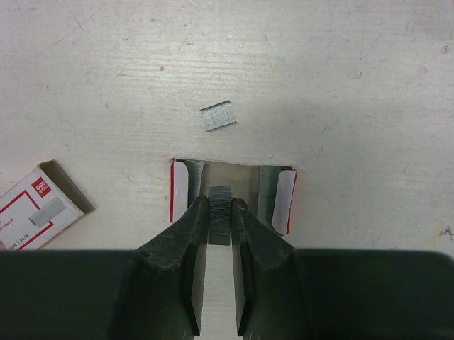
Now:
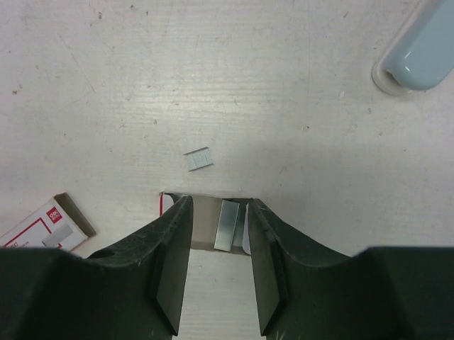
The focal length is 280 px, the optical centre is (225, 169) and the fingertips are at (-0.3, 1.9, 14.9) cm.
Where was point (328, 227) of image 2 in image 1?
[379, 201]
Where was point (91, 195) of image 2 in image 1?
[86, 162]
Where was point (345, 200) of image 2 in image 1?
[403, 168]
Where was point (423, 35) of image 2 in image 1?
out of view
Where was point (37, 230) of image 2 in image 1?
[23, 205]
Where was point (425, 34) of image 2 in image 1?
out of view
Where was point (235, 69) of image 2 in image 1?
out of view
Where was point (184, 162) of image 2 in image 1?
[200, 120]
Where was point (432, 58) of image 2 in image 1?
out of view
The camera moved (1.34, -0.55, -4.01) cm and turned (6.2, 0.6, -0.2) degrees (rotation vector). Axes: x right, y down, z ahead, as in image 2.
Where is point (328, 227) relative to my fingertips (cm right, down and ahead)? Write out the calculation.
Match in image 1: (379, 201)
Lens distortion: small
Without the rotation = (379, 201) rotated by (-6.2, -0.6, 0.2) degrees = (378, 232)
Disparity in x = 378 - 328 = 50 px
Pixels from centre = 378 - 225 = 153 px
Depth = (focal length · move right - pixels from centre · move ahead) / disparity = (280 · 1.34 - 153 · (-4.01)) / 50 = (375.2 - (-613.53)) / 50 = 988.73 / 50 = 19.8 cm
Right of the camera = (x - centre x) · depth / focal length = (328 - 225) · 19.8 / 280 = 7.3 cm
Down from the camera = (y - centre y) · depth / focal length = (227 - 169) · 19.8 / 280 = 4.1 cm
From the fingertips = (right, down, depth) - fingertips = (7.3, 4.1, 19.8) - (-0.3, 1.9, 14.9) = (7.6, 2.2, 4.9) cm
Between the fingers? no
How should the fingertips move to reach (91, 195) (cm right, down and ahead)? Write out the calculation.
Match in image 1: (86, 162)
Lens distortion: small
Without the rotation = (86, 162) rotated by (-6.2, -0.6, 0.2) degrees = (82, 192)
Disparity in x = 82 - 91 = -9 px, too small to triangulate
Depth ≈ 20.8 cm
Right of the camera = (x - centre x) · depth / focal length = (91 - 225) · 20.8 / 280 = -10.0 cm
Down from the camera = (y - centre y) · depth / focal length = (195 - 169) · 20.8 / 280 = 1.9 cm
From the fingertips = (right, down, depth) - fingertips = (-10.0, 1.9, 20.8) - (-0.3, 1.9, 14.9) = (-9.7, 0.0, 5.9) cm
Between the fingers? no
